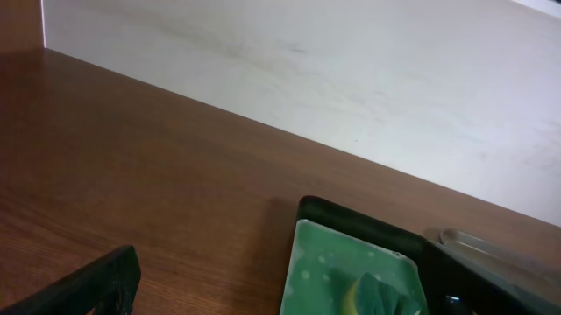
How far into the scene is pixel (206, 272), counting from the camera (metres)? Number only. 0.277
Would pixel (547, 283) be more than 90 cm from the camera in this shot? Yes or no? No.
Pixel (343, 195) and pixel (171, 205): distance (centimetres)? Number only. 28.4
